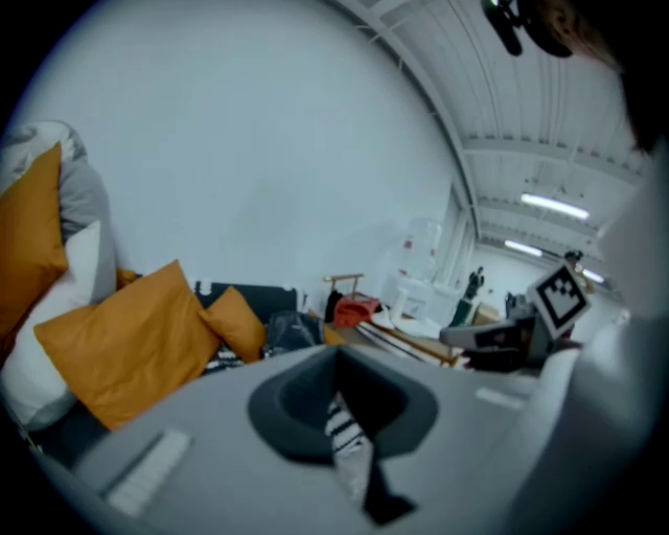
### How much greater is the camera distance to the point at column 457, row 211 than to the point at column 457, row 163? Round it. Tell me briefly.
The point at column 457, row 211 is 96 centimeters farther back.

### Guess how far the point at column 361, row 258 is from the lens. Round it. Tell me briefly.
It's about 110 centimeters away.

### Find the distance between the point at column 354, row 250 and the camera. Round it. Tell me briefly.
The depth is 104 centimeters.

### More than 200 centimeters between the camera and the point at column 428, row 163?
no

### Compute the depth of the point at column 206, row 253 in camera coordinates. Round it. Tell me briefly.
Around 54 centimeters.

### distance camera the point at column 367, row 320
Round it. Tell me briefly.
Approximately 66 centimeters.

